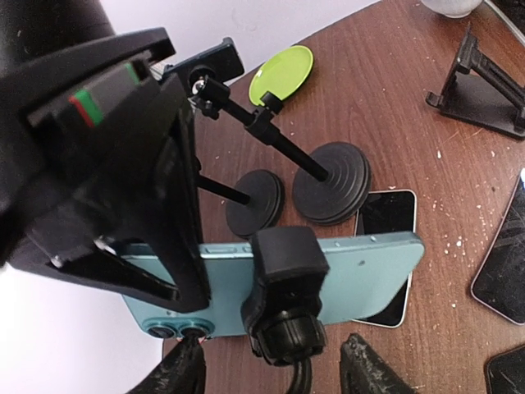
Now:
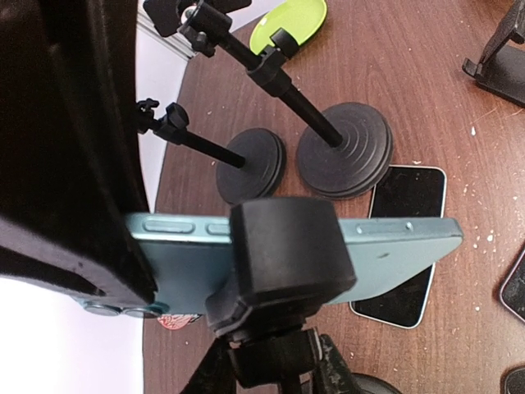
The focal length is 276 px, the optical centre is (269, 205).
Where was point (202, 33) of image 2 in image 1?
[208, 101]
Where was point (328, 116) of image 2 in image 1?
[316, 157]
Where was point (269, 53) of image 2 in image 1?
[260, 111]
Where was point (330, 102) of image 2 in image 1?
[319, 142]
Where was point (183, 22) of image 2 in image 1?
[194, 93]
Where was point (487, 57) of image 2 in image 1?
[447, 88]
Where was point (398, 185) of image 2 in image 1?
[376, 208]
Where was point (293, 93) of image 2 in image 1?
[283, 141]
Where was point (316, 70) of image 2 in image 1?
[306, 115]
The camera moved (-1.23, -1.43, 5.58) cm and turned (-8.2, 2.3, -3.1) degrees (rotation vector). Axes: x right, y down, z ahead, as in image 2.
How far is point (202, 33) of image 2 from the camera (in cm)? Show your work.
In image 1: (208, 101)
Lens distortion: too large to triangulate
Depth by eye: about 14.0 cm
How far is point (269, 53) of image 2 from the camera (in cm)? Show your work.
In image 1: (260, 111)
Lens distortion: too large to triangulate
Depth by eye: about 17.5 cm
